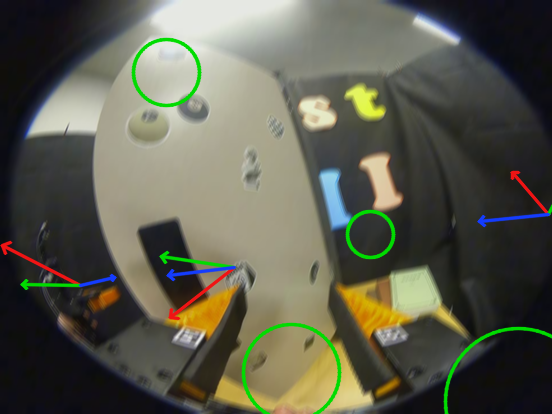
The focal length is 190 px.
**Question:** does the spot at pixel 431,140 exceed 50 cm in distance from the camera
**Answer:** Yes

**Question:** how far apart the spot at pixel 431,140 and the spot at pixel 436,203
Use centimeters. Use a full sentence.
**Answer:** The spot at pixel 436,203 lies at a distance from the spot at pixel 431,140 of about 38.3 cm.

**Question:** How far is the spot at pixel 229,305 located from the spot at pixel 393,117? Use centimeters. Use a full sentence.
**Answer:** In the real scene, the spot at pixel 229,305 and the spot at pixel 393,117 are separated by 112.9 cm, point to point.

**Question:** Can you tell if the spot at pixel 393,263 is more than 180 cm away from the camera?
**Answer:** No

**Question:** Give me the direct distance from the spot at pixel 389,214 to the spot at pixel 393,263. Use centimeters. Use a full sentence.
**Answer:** The vector from the spot at pixel 389,214 to the spot at pixel 393,263 has a length of 29.6 cm.

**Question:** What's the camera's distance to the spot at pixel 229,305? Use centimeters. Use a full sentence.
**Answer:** The distance between the lens and the spot at pixel 229,305 is 10.1 cm.

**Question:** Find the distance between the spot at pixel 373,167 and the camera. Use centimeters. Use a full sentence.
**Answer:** Along the camera's viewing axis, the spot at pixel 373,167 is 76.6 cm out.

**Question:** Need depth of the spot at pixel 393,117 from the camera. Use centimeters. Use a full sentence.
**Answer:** Relative to the camera, the spot at pixel 393,117 sits at a depth of 73.9 cm.

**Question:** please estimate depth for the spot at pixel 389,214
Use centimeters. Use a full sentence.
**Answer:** Seen from the camera, the spot at pixel 389,214 lies at a depth of 75.4 cm.

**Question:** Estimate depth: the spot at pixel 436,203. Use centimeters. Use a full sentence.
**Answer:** The depth at the spot at pixel 436,203 is 65.4 cm.

